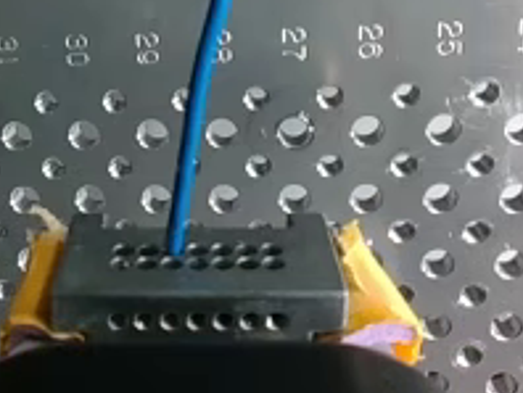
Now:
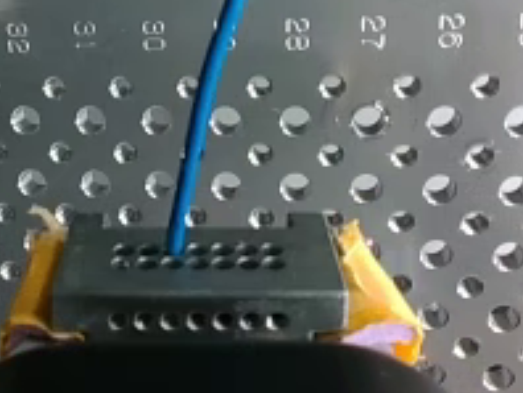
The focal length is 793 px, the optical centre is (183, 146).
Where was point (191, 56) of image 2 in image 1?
[116, 71]
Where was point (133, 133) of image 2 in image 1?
[60, 148]
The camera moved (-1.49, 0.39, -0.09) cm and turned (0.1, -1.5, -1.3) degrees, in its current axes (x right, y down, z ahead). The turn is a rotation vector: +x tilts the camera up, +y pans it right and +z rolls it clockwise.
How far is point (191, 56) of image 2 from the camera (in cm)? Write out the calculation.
Match in image 1: (116, 71)
Lens distortion: small
Without the rotation = (116, 71) rotated by (-0.1, 1.5, 1.3) degrees = (139, 71)
Disparity in x = 139 − 191 = -52 px
Pixels from centre = 139 − 183 = -44 px
Depth = (focal length × move right − pixels from centre × move ahead) ÷ disparity = (793 × (-1.49) − (-44) × (-0.09)) ÷ (-52) = (-1181.57 − 3.96) ÷ (-52) = -1185.53 ÷ (-52) = 22.8 cm
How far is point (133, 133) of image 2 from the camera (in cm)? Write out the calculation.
Match in image 1: (60, 148)
Lens distortion: small
Without the rotation = (60, 148) rotated by (-0.1, 1.5, 1.3) degrees = (81, 147)
Disparity in x = 81 − 133 = -52 px
Pixels from centre = 81 − 183 = -102 px
Depth = (focal length × move right − pixels from centre × move ahead) ÷ disparity = (793 × (-1.49) − (-102) × (-0.09)) ÷ (-52) = (-1181.57 − 9.18) ÷ (-52) = -1190.75 ÷ (-52) = 22.9 cm
